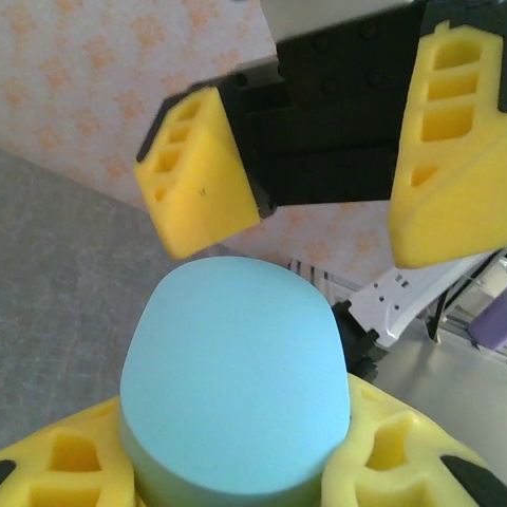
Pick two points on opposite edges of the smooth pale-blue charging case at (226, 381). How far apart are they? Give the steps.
Actual size ≈ 3.8 cm
Edge pixels: (121, 381), (346, 381)
Apparent size = 346 − 121 = 225 px
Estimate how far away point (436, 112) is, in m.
0.096
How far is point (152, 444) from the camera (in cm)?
5.9
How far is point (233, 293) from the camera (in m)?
0.085
